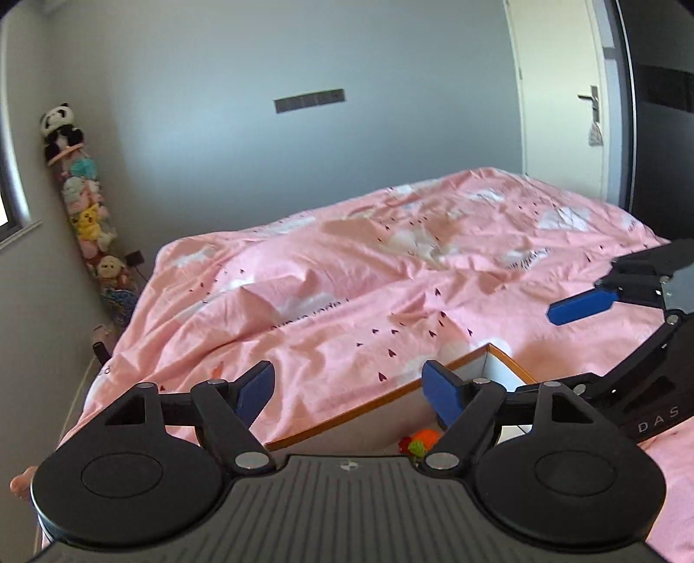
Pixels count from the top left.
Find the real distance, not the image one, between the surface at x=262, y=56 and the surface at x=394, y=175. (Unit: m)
approximately 1.16 m
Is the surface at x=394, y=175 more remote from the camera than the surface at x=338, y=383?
yep
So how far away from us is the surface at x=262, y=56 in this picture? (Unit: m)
approximately 1.50 m
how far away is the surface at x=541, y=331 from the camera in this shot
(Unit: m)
approximately 0.41 m
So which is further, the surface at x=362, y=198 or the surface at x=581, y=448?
the surface at x=362, y=198
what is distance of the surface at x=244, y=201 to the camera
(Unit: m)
approximately 1.85 m
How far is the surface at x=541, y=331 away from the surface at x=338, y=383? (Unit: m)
approximately 0.30 m
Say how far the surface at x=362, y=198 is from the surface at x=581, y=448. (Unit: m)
approximately 1.26 m
